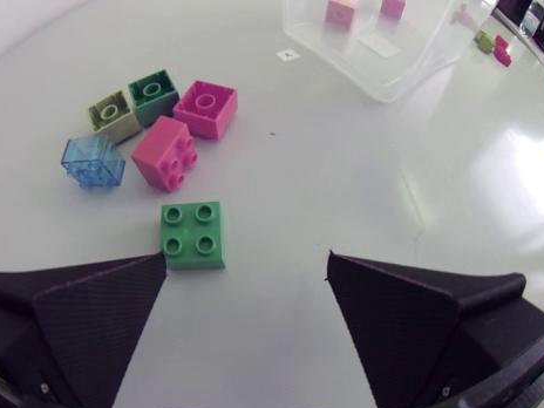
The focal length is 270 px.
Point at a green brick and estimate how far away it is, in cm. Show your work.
Position in the image: (194, 232)
Opposite edges: (160, 239), (221, 234)
Size in the image = sqrt((221 - 160)**2 + (239 - 234)**2) = 61 px
Real size ~ 3.1 cm
Depth = focal length * real size / size in the image = 270 * 3.1 / 61 = 13.7 cm
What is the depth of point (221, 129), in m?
0.167
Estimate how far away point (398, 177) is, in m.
0.163
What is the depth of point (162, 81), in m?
0.184
